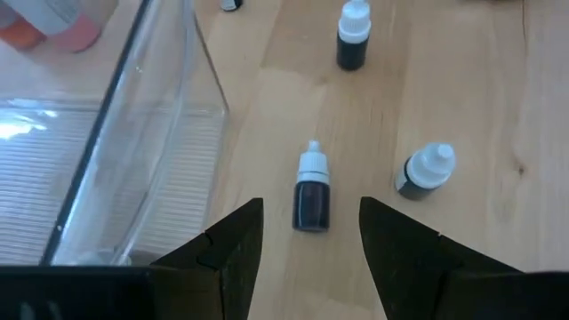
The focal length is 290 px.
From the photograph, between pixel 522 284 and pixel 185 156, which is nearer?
pixel 522 284

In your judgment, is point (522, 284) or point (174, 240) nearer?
point (522, 284)

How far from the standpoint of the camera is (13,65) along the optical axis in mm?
234

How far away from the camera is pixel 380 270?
0.088 meters

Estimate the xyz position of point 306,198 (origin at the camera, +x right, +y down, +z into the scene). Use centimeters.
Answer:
(1.0, 1.8, 14.5)

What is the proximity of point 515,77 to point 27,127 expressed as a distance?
13.02 inches

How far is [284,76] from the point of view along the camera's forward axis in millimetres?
194

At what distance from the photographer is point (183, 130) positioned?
0.189 metres

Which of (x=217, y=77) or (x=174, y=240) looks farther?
(x=217, y=77)

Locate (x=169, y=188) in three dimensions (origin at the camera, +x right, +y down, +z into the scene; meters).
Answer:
(-0.072, 0.016, 0.175)

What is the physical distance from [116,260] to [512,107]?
242mm

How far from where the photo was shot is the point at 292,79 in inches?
7.57

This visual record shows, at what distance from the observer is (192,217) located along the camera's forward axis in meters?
0.166

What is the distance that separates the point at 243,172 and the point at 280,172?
0.023m

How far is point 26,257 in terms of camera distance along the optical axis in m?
0.171

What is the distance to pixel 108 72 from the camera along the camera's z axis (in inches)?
8.55

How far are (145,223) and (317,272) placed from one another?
0.103 meters
